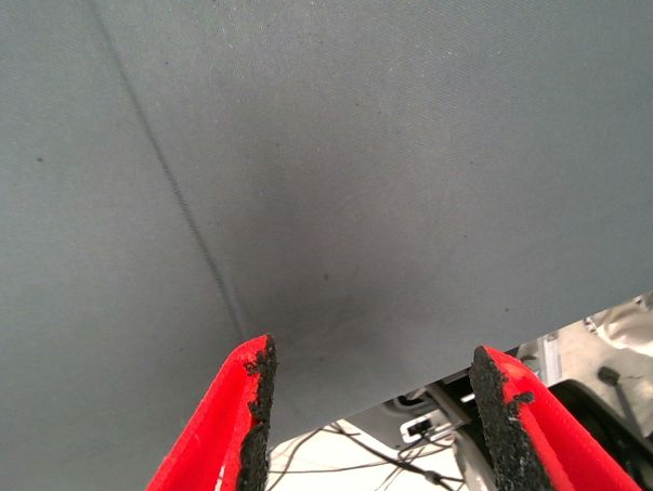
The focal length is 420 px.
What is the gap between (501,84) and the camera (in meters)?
0.200

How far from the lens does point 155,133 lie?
17.8 centimetres

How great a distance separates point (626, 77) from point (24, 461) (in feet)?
1.180

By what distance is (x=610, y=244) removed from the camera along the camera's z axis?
0.781ft

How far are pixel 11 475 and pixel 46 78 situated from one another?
191 mm

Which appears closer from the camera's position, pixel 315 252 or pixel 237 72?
pixel 237 72

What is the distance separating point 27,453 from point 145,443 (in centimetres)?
5.5

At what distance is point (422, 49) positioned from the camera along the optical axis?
0.189m

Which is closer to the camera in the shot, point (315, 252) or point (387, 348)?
point (315, 252)

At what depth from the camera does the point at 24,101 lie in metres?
0.166

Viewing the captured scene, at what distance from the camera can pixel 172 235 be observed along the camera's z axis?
0.628ft

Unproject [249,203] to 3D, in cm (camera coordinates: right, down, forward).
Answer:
(-3.5, -1.9, 19.4)

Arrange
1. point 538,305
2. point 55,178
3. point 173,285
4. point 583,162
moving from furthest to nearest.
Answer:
point 538,305, point 583,162, point 173,285, point 55,178

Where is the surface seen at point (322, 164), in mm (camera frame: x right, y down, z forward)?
(-2, -37, 195)

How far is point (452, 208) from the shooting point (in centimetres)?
21.4

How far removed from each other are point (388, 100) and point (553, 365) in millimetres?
1376

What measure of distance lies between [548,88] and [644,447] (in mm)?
435

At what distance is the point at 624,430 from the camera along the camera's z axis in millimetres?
449

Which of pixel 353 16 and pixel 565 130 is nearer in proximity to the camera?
pixel 353 16

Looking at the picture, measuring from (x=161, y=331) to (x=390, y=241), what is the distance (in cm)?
12.0

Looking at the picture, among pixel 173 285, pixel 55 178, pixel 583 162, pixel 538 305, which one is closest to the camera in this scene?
pixel 55 178

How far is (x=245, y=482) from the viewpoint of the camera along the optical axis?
2.46 inches

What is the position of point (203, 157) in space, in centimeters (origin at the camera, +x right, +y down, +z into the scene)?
(-5.3, -3.8, 18.4)
